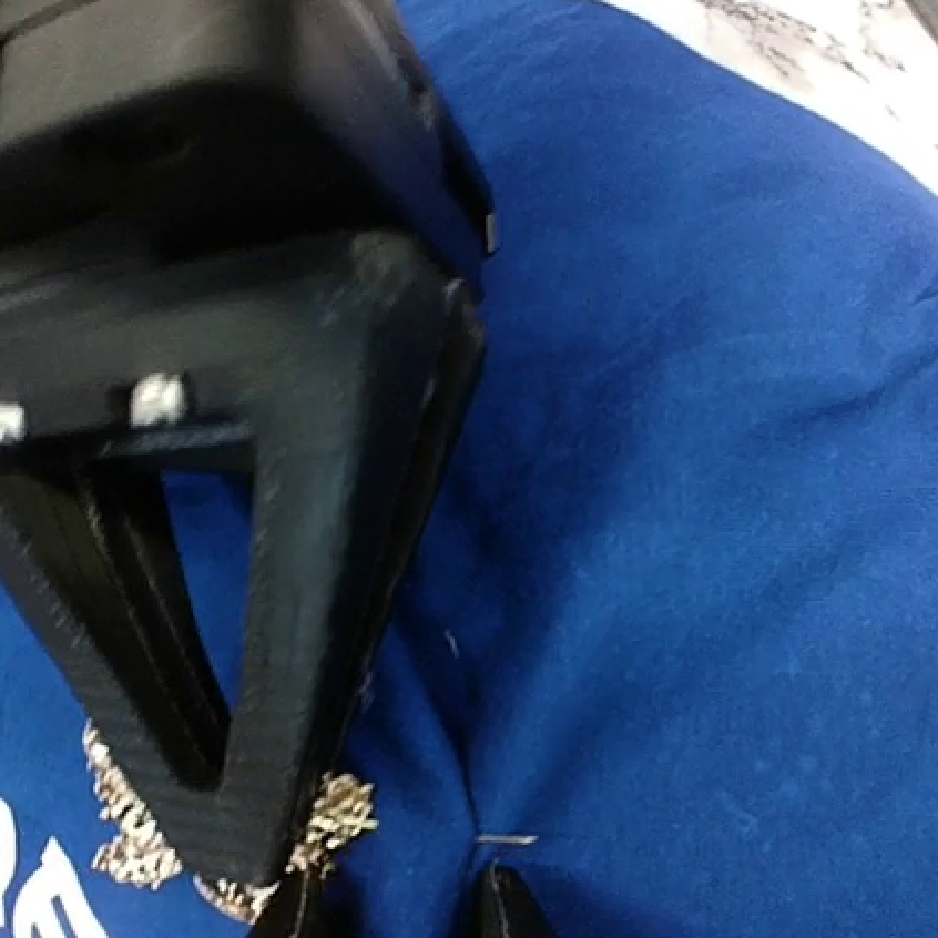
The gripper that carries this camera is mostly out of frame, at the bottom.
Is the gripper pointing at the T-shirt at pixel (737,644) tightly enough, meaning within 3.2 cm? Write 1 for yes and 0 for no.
0
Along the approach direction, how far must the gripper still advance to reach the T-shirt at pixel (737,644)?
About 1.7 cm, forward only.
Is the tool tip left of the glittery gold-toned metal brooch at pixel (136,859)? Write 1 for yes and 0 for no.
0
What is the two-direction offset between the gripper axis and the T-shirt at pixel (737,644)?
In the gripper's own frame, pointing the fingers straight at the T-shirt at pixel (737,644) calls for a shift of 4.6 cm to the right and 3.1 cm up.
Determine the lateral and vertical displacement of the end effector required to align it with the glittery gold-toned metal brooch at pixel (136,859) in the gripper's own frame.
The in-plane displacement from the gripper axis to the glittery gold-toned metal brooch at pixel (136,859) amounts to 4.8 cm to the left and 2.2 cm down.
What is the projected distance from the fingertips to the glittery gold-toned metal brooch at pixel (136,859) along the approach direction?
The glittery gold-toned metal brooch at pixel (136,859): 2.2 cm.
